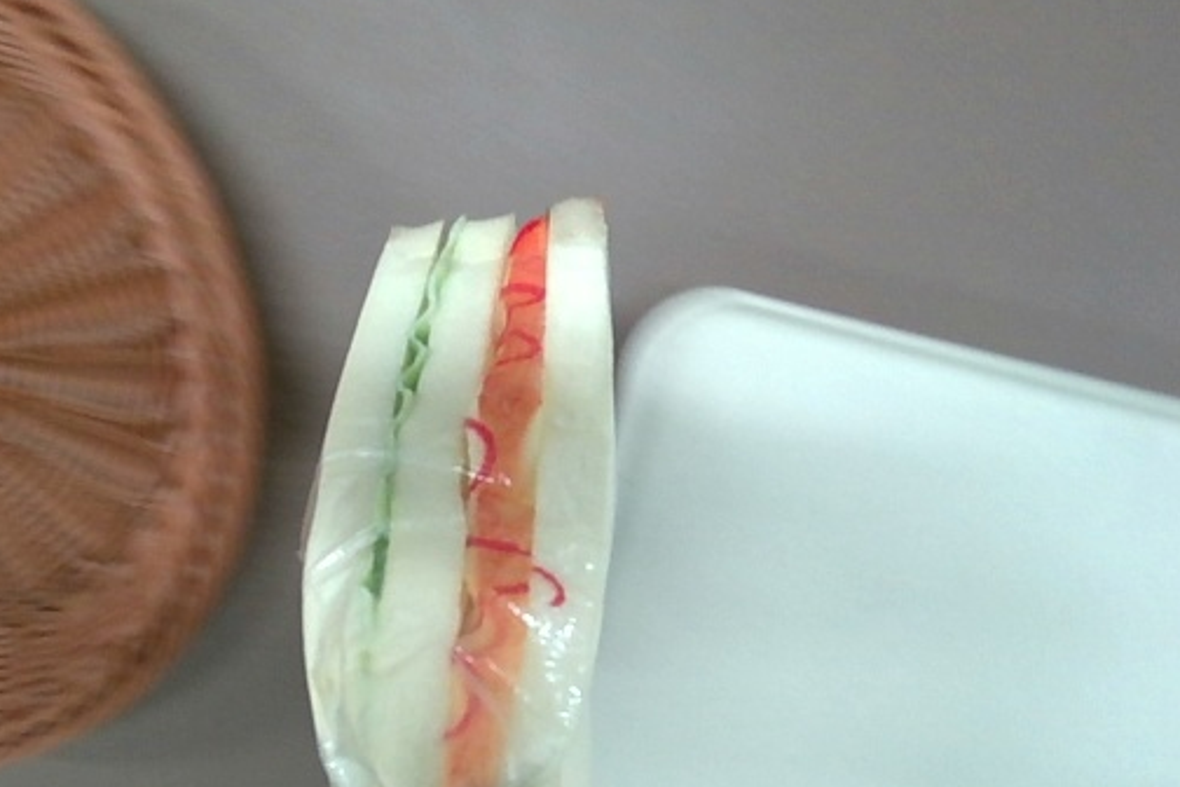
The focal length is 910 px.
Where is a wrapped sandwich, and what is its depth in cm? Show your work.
Location: (455, 575)
Endpoints: (303, 622), (598, 633)
Span in the image = √((598 - 303)² + (633 - 622)²) = 295 px
True span ≈ 4.5 cm
Depth = focal length · true span / span in the image = 910 · 4.5 / 295 = 13.9 cm
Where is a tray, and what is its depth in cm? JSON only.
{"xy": [928, 661], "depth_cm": 36.7}
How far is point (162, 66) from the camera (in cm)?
30.7
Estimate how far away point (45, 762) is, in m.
0.39
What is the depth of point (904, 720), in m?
0.37
